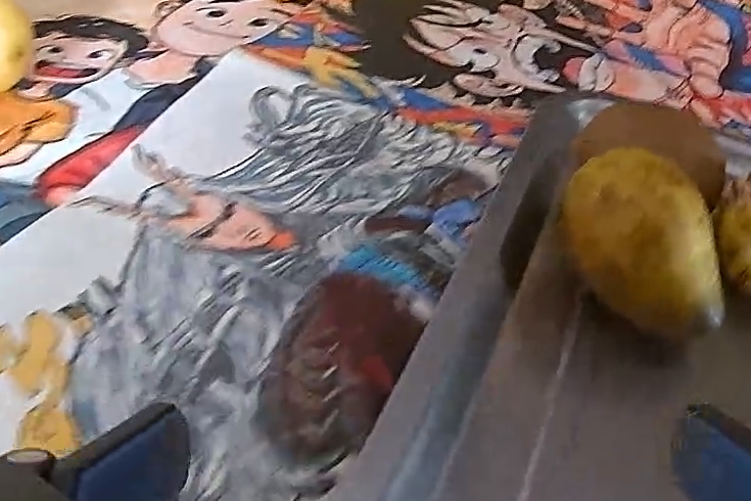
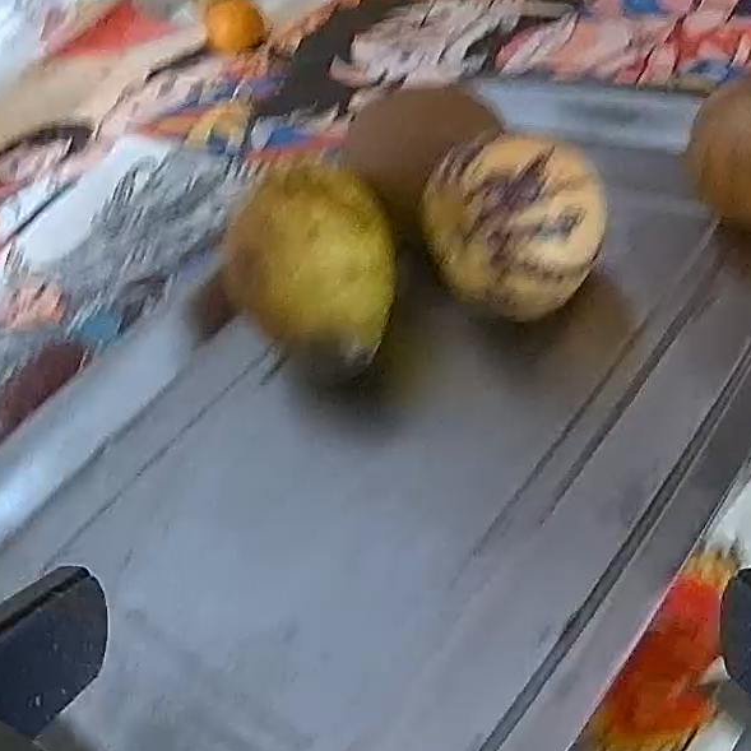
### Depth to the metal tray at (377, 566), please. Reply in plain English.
The depth is 22.6 cm.

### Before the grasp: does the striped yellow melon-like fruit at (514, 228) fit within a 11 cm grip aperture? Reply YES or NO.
YES

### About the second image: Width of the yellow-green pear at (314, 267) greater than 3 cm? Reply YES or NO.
YES

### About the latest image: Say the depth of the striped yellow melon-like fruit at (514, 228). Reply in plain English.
The camera is 25.0 cm from the striped yellow melon-like fruit at (514, 228).

